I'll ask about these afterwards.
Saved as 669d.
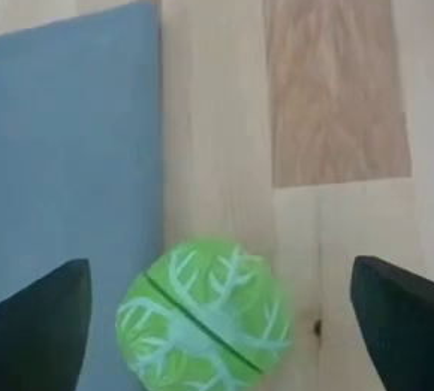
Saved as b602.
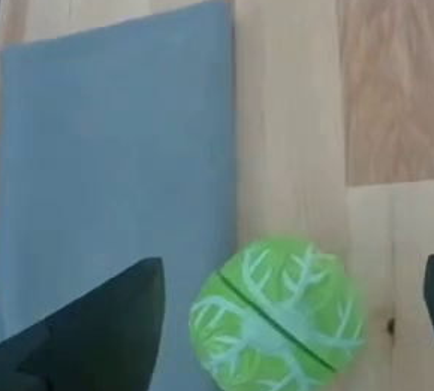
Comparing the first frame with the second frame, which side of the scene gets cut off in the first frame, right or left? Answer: left
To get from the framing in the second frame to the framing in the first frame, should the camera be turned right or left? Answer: right
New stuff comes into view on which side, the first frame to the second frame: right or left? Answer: left
